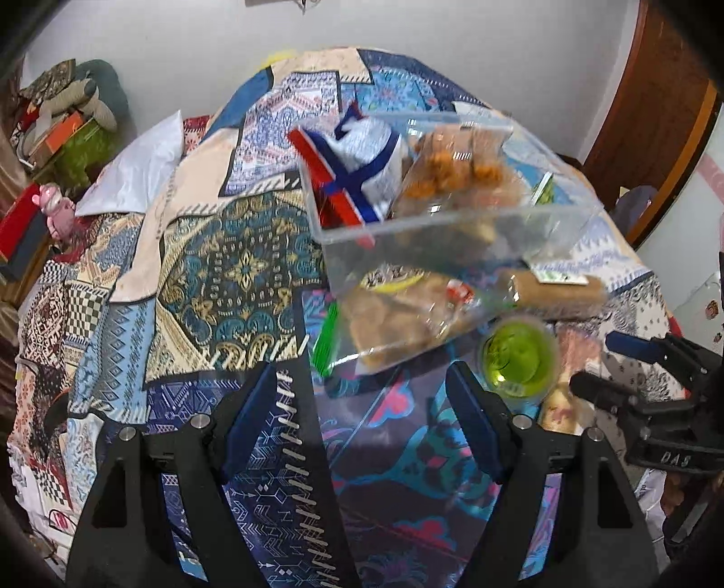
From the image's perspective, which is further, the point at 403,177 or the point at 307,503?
the point at 403,177

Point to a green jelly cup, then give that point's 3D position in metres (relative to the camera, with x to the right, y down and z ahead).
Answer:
(517, 357), at (0.093, 0.039, 0.145)

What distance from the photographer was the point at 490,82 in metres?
1.102

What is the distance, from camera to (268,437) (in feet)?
0.491

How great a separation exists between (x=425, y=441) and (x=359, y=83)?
21.67 inches

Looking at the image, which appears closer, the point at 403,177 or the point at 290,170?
the point at 403,177

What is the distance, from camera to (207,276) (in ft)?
0.698

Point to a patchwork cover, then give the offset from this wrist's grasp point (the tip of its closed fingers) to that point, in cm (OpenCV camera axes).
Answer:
(235, 272), offset (-10.9, -5.2, 8.9)

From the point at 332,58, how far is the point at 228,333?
56.5cm

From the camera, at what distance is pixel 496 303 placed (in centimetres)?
14.8

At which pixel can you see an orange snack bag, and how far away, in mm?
(448,167), 139 mm

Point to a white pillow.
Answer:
[135,172]

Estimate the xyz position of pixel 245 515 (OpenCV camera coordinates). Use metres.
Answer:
(-0.076, 0.144, 0.123)

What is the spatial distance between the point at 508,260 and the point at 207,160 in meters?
0.404

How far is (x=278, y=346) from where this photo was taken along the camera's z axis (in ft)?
0.591

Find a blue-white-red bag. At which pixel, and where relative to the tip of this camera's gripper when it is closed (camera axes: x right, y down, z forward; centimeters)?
[358,167], offset (-0.3, -11.1, 2.9)

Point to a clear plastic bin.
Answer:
[452, 235]

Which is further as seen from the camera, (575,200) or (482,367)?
(575,200)

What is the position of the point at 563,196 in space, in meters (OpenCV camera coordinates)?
(0.265, -0.127, 0.281)

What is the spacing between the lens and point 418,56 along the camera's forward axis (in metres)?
0.990

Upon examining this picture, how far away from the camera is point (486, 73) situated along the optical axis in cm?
105.7

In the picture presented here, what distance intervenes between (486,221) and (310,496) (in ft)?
0.655

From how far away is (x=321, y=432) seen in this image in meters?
0.148
